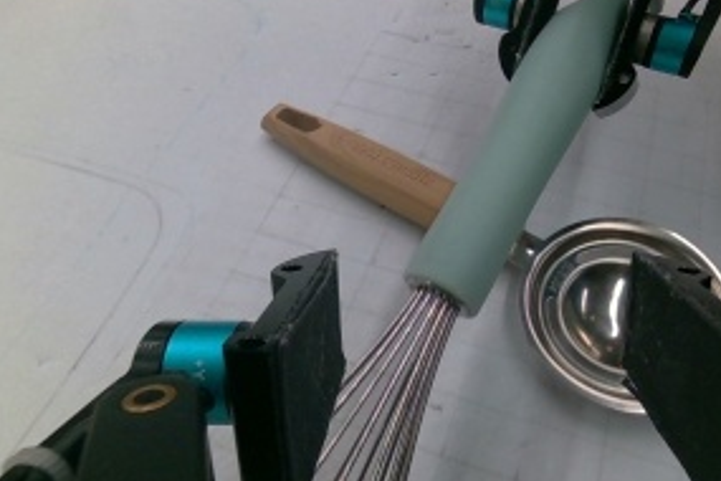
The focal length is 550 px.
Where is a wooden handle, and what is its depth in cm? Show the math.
Position in the image: (400, 183)
Edges: (342, 184), (366, 136)
Size in pixels = √((366 − 342)² + (184 − 136)²) = 54 px
Physical size ≈ 2.1 cm
Distance = focal length × physical size ÷ size in pixels = 550 × 2.1 ÷ 54 = 21.4 cm
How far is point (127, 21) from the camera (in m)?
0.287
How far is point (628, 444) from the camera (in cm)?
17.3
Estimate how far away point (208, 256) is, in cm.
20.8
